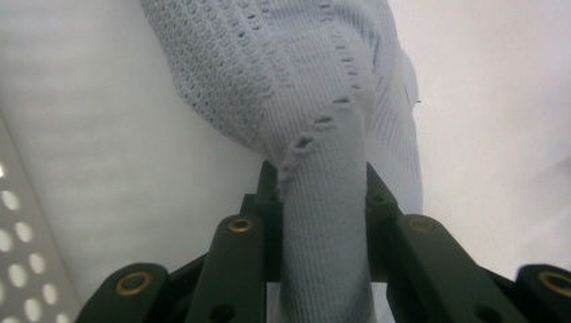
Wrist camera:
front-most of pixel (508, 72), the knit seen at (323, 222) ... The knit seen at (323, 222).
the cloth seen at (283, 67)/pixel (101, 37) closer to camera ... The cloth seen at (283, 67).
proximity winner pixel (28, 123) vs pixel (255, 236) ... Pixel (255, 236).
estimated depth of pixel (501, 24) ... 26 cm.
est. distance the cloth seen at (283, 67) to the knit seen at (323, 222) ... 4 cm.
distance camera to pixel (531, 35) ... 27 cm.
